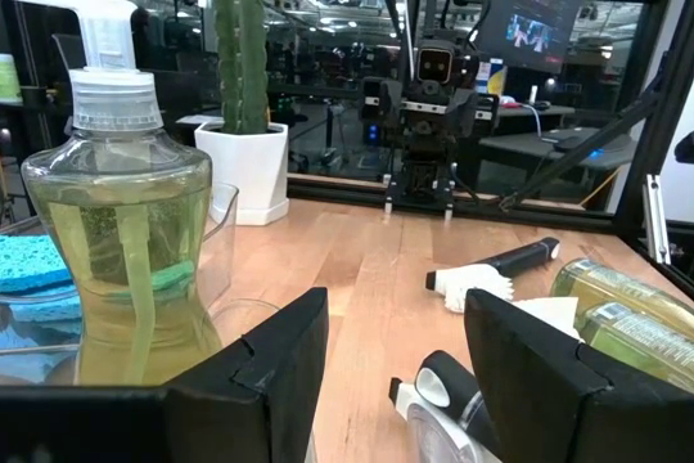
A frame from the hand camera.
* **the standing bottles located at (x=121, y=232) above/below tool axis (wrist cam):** up by 0.8 centimeters
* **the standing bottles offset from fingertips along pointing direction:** 3.8 centimeters
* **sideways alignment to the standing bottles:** left by 9.3 centimeters
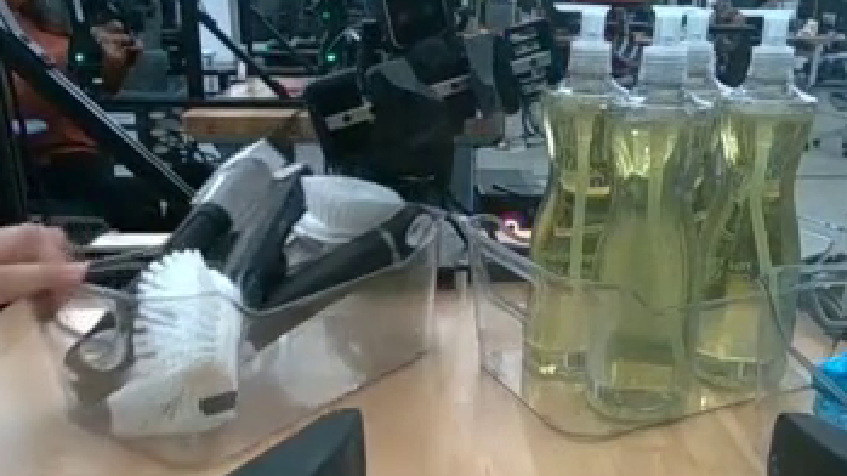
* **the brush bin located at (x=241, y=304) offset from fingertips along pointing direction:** 34.6 centimeters
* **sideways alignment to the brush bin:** left by 16.1 centimeters
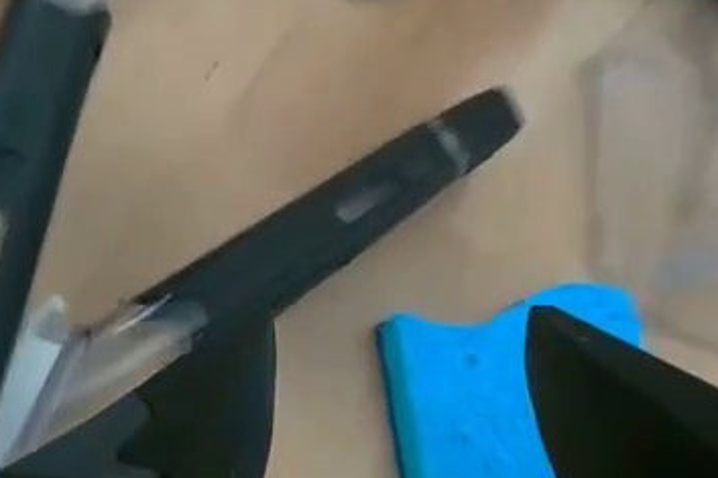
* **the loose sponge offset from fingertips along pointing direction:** 9.4 centimeters
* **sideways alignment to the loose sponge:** right by 4.5 centimeters
